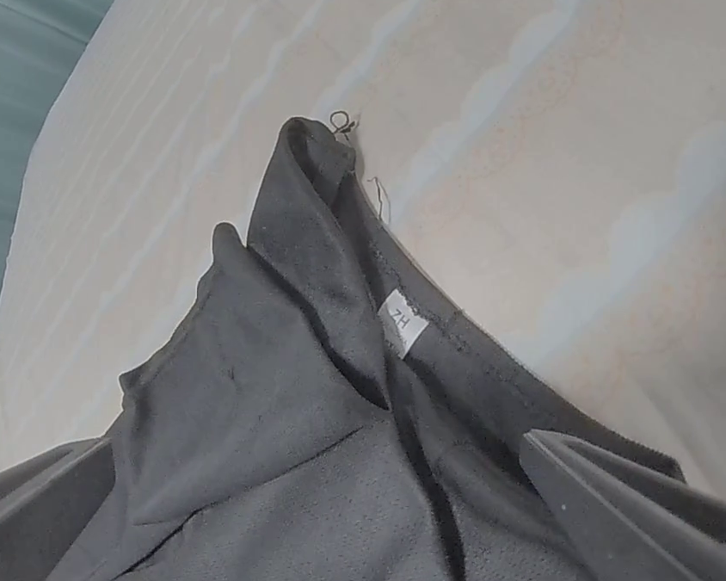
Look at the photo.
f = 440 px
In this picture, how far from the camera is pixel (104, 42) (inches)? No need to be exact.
around 30 inches
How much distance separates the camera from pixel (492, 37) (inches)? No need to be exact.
around 6 inches
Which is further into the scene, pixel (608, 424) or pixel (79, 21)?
pixel (79, 21)
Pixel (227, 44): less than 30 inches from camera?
yes
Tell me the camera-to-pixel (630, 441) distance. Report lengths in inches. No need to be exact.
around 4 inches
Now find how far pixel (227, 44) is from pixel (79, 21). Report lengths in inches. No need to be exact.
around 54 inches
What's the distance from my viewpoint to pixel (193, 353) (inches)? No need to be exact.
around 9 inches
